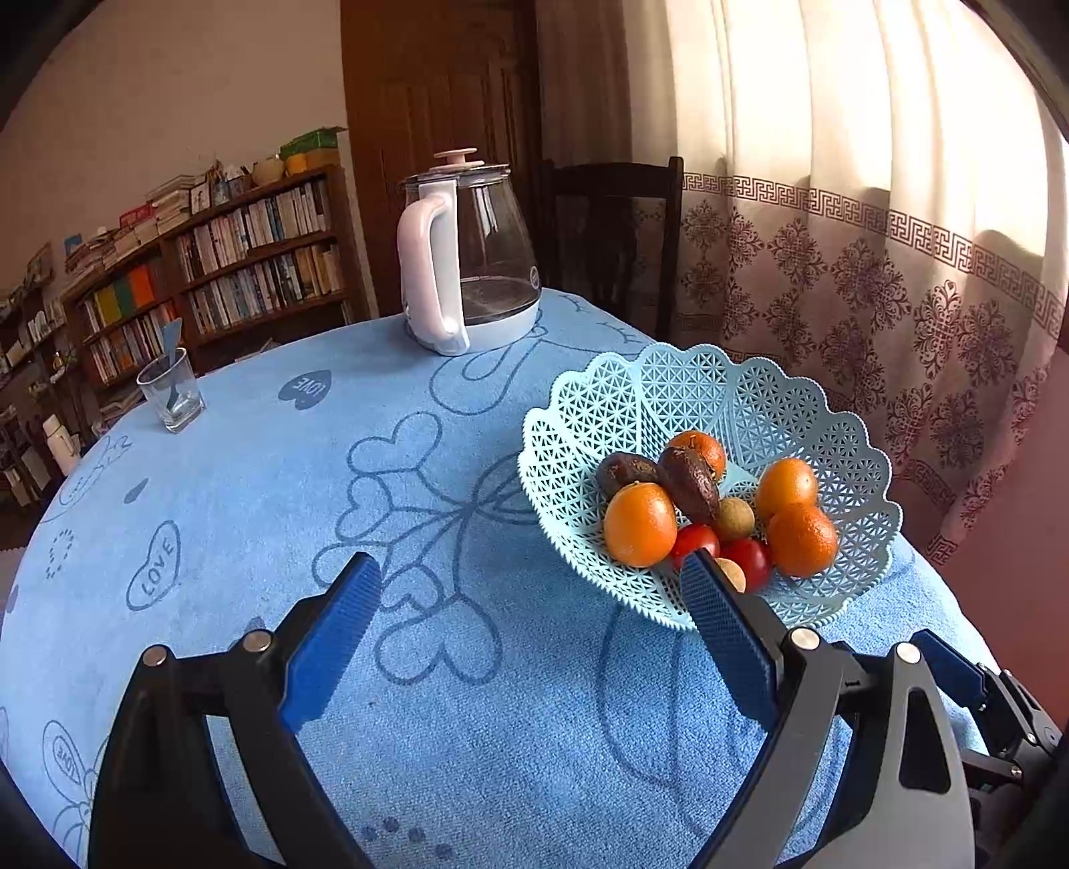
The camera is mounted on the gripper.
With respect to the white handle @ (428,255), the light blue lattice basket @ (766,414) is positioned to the right in the frame.
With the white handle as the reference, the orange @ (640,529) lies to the right in the picture.
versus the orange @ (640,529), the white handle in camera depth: farther
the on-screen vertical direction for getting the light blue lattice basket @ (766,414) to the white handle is up
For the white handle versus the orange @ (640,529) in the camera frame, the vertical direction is up.
